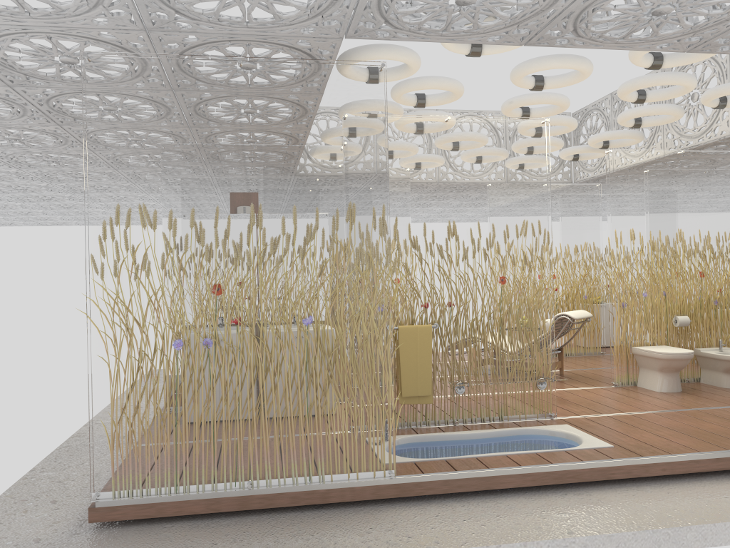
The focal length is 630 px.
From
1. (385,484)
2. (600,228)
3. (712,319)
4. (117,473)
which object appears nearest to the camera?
(117,473)

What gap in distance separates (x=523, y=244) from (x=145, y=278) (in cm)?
317

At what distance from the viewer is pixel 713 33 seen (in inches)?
163

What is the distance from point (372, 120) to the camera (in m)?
3.94

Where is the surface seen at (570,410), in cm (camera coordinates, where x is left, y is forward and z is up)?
(-188, 579, -125)

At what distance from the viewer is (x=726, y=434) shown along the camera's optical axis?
4.82m

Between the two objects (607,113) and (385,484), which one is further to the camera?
(607,113)

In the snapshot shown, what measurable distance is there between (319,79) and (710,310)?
5507 millimetres

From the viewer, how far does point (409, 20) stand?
381 cm

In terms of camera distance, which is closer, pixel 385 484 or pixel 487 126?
pixel 385 484

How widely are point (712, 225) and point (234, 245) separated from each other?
578 centimetres

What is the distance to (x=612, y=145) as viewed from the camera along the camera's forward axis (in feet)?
29.0

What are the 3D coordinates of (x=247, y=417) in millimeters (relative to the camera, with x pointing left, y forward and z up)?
(703, 3791, -861)

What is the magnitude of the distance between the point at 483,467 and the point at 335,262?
1.66 metres

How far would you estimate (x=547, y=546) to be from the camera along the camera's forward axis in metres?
3.39

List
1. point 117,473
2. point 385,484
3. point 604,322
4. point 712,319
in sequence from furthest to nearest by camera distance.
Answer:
point 604,322, point 712,319, point 385,484, point 117,473

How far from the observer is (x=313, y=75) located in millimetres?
3879

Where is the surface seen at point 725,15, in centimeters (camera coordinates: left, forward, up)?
(-218, 383, 156)

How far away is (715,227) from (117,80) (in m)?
6.43

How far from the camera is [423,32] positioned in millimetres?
3974

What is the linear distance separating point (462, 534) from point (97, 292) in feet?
8.13

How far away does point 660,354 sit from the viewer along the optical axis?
648 cm
